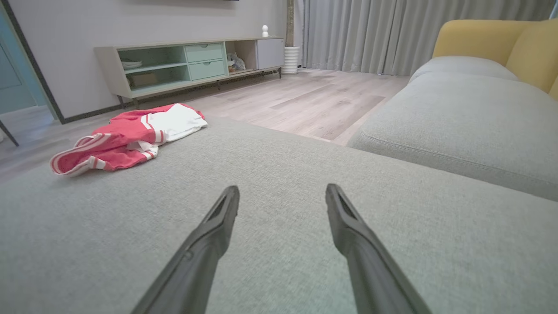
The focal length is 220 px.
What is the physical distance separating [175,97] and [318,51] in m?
2.46

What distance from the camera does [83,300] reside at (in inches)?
6.21

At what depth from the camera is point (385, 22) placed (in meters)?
2.81

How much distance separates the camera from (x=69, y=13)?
55.65 inches

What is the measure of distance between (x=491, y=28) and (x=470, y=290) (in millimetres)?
2687

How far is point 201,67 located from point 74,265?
217.4 centimetres

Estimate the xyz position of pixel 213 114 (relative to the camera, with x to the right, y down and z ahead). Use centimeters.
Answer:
(-52.2, -48.3, 170.9)

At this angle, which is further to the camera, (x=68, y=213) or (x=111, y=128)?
(x=111, y=128)

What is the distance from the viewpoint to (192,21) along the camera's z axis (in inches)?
83.06

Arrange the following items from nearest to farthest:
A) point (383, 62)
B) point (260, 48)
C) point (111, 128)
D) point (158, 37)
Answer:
point (111, 128) < point (158, 37) < point (260, 48) < point (383, 62)

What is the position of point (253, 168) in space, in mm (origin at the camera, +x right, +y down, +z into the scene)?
(-35, -8, 290)

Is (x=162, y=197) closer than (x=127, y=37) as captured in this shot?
Yes

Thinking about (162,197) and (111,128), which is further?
(111,128)

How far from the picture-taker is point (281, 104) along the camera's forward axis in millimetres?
1910

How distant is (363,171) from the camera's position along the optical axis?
28.3cm

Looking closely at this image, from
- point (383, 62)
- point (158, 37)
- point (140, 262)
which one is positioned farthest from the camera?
point (383, 62)

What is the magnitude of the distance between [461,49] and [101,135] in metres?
2.78

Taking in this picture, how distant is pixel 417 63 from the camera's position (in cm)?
280.1

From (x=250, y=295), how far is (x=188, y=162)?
22.4 centimetres

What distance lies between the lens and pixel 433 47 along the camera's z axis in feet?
8.65

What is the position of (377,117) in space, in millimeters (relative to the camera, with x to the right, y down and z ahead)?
(261, -152, 569)

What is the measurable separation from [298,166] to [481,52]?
2.59 m

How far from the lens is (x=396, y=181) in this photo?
0.26 meters
